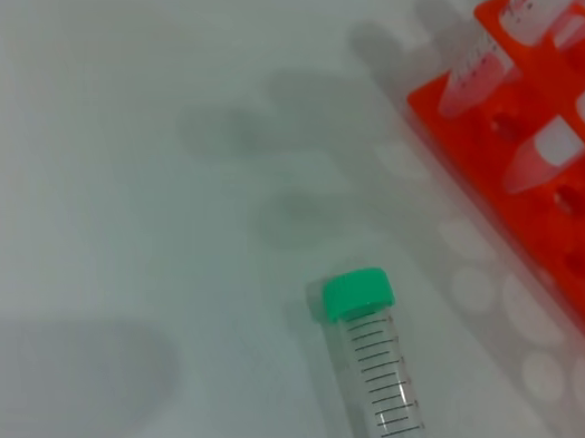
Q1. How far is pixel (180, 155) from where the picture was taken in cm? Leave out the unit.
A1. 21.8

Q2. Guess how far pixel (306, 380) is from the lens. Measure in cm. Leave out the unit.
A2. 20.0

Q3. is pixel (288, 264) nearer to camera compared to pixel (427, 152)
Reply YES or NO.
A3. YES.

